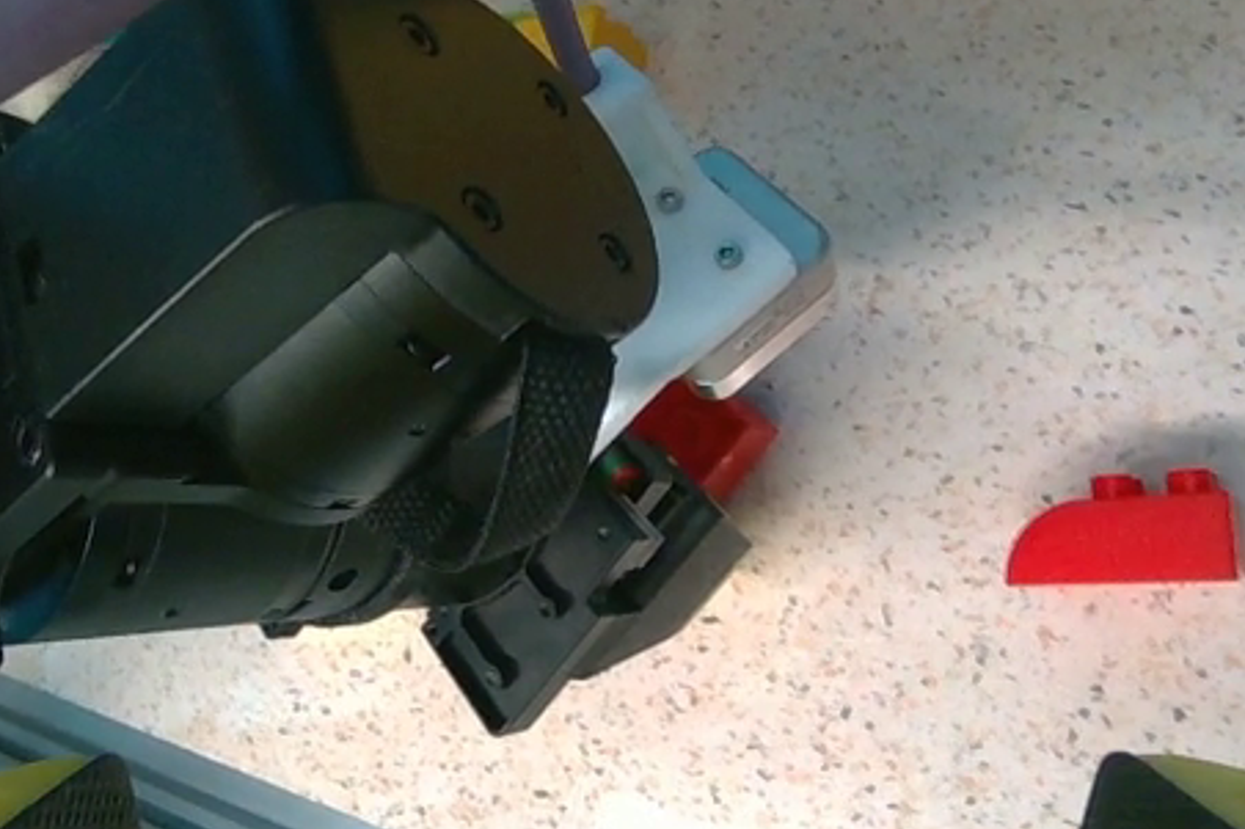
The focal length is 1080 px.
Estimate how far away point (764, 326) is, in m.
0.209
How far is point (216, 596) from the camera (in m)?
0.175
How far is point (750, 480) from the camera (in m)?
0.321
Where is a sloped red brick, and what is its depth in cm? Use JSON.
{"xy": [1125, 535], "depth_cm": 23.6}
